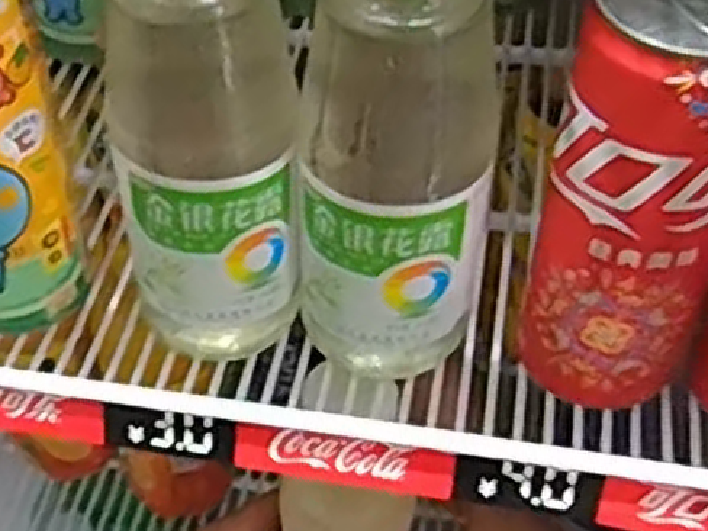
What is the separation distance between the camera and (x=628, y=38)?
0.951 ft

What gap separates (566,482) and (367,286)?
0.10 meters

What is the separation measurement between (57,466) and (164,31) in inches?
15.30

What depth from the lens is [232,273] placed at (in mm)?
358

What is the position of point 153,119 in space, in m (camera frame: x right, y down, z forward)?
(-0.061, -0.044, 0.326)

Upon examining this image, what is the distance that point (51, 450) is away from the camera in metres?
0.63

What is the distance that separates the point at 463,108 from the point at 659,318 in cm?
9.1

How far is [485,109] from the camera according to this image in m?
0.34

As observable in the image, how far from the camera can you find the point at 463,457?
363mm

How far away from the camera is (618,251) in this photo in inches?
12.93

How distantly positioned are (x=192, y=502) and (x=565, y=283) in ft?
1.14

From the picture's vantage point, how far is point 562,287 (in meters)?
0.35

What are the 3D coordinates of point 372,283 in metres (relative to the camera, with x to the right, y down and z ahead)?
(0.006, 0.006, 0.351)

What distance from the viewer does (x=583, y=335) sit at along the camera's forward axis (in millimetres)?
355

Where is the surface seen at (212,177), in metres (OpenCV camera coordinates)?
(-0.044, -0.027, 0.332)

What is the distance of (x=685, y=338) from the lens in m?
0.36
